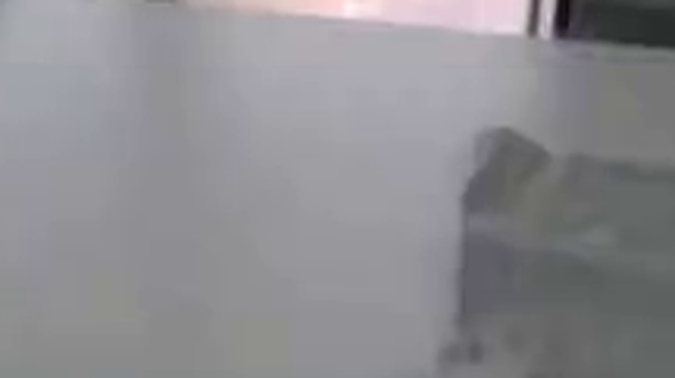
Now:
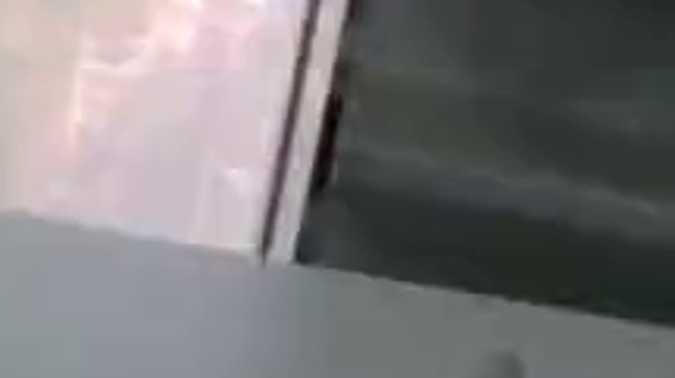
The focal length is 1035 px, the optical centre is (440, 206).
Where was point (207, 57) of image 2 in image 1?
out of view
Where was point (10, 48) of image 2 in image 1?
out of view
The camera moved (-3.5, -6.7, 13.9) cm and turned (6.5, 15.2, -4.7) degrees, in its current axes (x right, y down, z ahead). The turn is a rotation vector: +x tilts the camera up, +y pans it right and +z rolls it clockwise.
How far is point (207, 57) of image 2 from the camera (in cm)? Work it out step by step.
In image 1: out of view, so can't triangulate
Estimated depth: about 162.8 cm
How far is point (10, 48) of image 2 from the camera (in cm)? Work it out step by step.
In image 1: out of view, so can't triangulate
Estimated depth: about 160.1 cm
